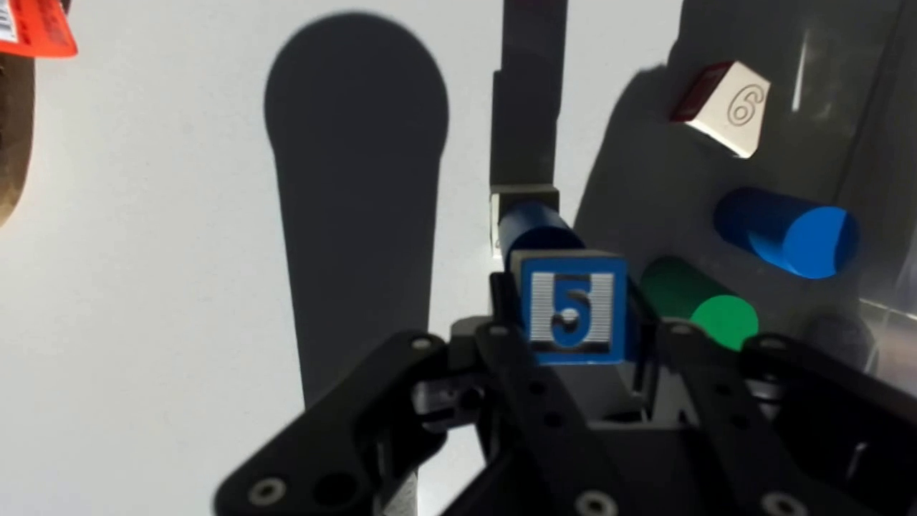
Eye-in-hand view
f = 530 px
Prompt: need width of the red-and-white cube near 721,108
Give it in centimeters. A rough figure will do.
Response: 3

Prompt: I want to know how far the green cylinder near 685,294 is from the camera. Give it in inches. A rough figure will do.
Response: 9

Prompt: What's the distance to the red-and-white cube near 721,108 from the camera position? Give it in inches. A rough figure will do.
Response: 9

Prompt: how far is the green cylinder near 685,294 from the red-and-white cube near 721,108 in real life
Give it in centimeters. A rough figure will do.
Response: 8

